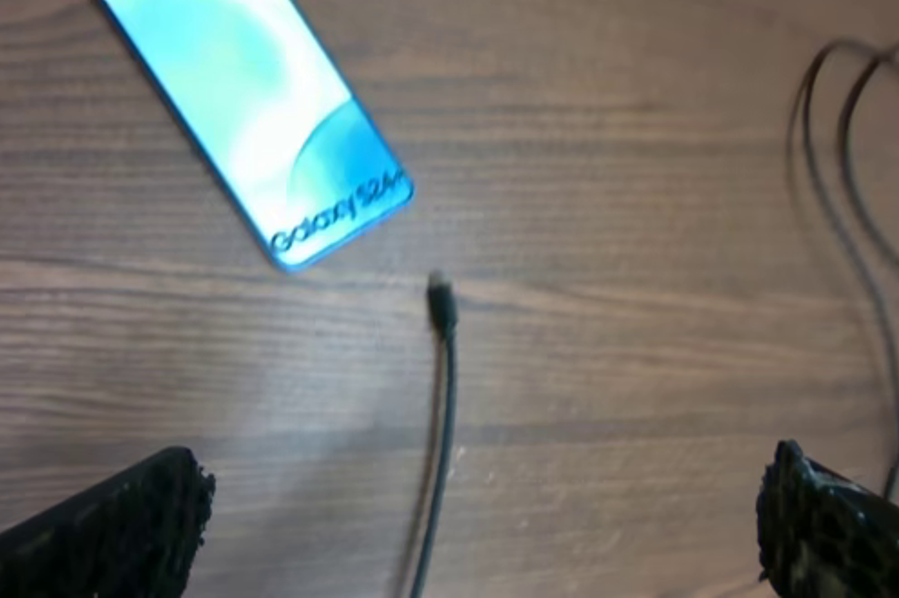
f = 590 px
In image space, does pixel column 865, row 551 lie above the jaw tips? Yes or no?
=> No.
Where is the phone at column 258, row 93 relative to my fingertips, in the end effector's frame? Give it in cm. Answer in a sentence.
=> It's 10.6 cm to the left, 2.8 cm up and 20.6 cm forward.
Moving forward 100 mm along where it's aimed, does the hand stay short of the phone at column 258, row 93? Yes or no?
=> Yes.
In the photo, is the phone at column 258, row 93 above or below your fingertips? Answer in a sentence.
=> In the photo, the phone at column 258, row 93 is above the fingertips.
